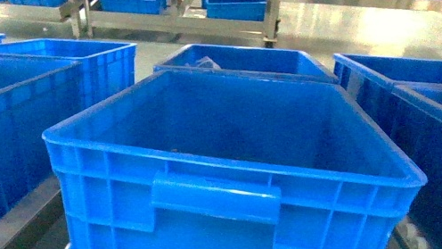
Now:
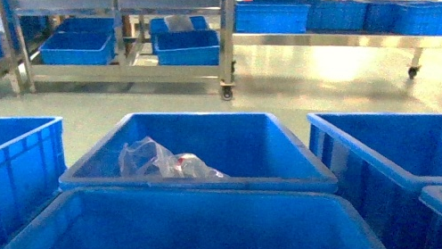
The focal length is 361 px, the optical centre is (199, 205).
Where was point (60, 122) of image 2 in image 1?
[134, 47]
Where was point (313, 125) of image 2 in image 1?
[336, 61]
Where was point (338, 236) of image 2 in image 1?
[331, 105]
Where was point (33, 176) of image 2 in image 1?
[117, 82]
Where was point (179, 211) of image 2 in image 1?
[231, 90]
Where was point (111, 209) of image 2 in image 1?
[187, 85]
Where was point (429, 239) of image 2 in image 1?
[394, 117]
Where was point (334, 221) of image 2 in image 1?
[331, 97]
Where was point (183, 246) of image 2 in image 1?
[230, 116]
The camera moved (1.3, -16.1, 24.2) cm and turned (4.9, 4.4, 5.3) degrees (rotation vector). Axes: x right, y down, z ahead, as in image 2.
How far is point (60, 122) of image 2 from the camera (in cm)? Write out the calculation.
In image 1: (134, 47)
Lens distortion: small
Corrected for the turn = (134, 47) rotated by (-4.9, -4.4, -5.3) degrees = (95, 88)
Parallax in x = 95 - 60 = 35 px
Pixels from centre = 95 - 199 = -104 px
Depth = (focal length · move right - pixels from centre · move ahead) / parallax = (361 · 1.3 - (-104) · 24.2) / 35 = (469.3 - (-2516.8)) / 35 = 2986.1 / 35 = 85.3 cm
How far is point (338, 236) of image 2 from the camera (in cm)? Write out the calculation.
In image 1: (331, 105)
Lens distortion: small
Corrected for the turn = (331, 105) rotated by (-4.9, -4.4, -5.3) degrees = (290, 130)
Parallax in y = 130 - 236 = -106 px
Pixels from centre = 130 - 205 = -75 px
Depth = (focal length · move down - pixels from centre · move ahead) / parallax = (361 · (-16.1) - (-75) · 24.2) / (-106) = (-5812.1 - (-1815)) / (-106) = -3997.1 / (-106) = 37.7 cm
